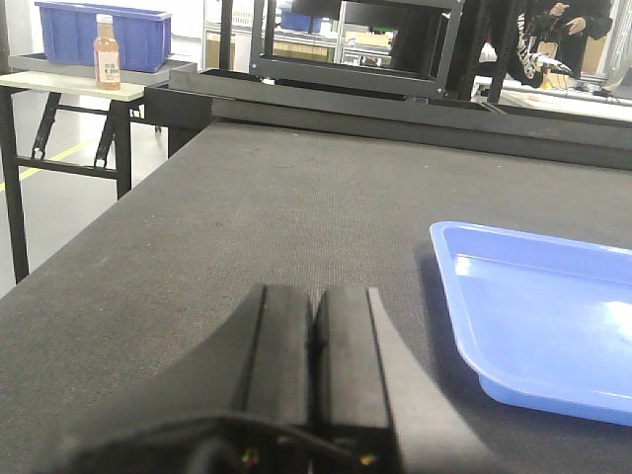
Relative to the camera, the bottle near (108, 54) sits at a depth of 1.218 m.
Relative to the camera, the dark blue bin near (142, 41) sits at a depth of 1.334 m.
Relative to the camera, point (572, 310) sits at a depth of 0.437 m.
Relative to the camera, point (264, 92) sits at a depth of 0.950 m.
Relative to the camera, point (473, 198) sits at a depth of 0.702 m.
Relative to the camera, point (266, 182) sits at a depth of 0.681 m.
